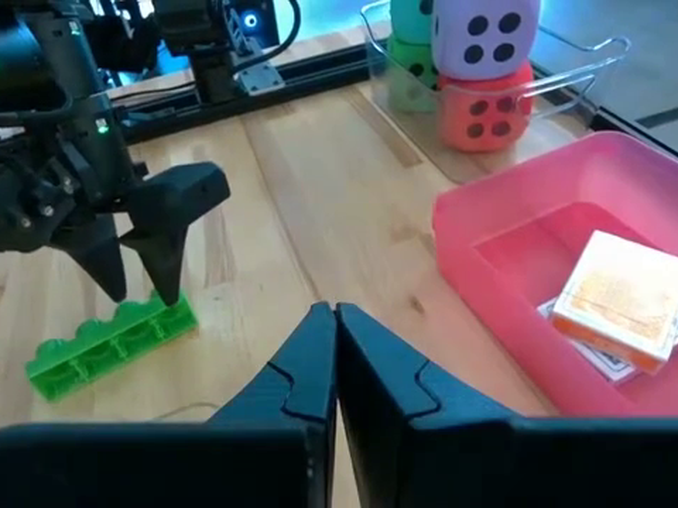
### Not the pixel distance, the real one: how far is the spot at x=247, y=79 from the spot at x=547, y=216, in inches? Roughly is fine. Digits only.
16

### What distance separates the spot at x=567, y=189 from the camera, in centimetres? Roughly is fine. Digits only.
42

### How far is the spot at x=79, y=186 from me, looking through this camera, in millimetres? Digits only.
268

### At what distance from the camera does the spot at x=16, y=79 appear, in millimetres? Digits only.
220

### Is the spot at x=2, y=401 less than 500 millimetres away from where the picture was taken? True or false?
True

